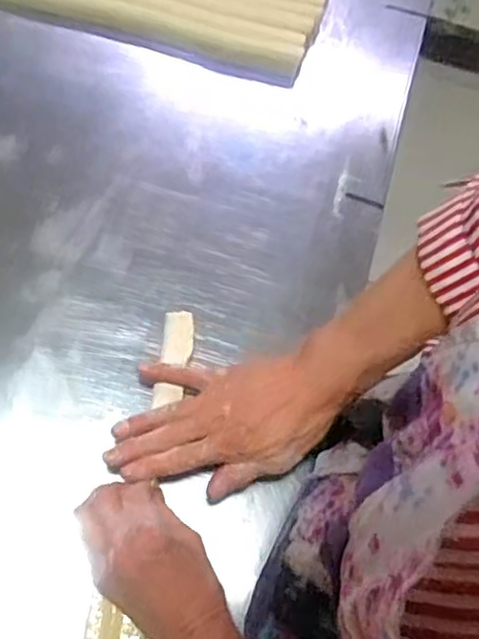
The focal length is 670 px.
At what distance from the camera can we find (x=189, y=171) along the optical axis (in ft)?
2.096

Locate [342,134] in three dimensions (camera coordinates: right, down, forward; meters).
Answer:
(0.093, -0.171, 0.679)

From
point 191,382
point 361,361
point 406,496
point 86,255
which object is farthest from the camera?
point 86,255

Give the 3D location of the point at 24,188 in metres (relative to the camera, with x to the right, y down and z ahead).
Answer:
(-0.197, -0.118, 0.603)

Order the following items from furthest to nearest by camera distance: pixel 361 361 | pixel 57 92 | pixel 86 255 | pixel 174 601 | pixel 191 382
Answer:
pixel 57 92
pixel 86 255
pixel 191 382
pixel 361 361
pixel 174 601

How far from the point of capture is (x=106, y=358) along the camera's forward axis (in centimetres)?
54.8

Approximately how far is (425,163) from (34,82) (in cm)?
150.9

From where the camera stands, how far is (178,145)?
0.652m

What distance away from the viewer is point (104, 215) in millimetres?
601

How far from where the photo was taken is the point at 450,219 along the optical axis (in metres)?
0.426

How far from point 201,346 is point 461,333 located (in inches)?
12.58

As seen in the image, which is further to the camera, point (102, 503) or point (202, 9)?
point (202, 9)

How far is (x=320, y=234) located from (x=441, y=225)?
0.659 feet

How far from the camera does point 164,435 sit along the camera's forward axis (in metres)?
0.487

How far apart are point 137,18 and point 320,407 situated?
0.428 meters

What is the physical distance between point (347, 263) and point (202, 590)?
0.324 metres

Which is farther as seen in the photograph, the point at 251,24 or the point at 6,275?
the point at 251,24

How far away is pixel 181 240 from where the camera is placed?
0.602 metres

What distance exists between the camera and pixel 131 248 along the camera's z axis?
591 millimetres

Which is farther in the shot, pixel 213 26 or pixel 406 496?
pixel 213 26

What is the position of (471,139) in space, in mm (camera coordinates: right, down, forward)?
(603, -465, 1952)

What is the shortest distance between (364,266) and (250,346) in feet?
0.422

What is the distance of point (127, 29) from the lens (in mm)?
670
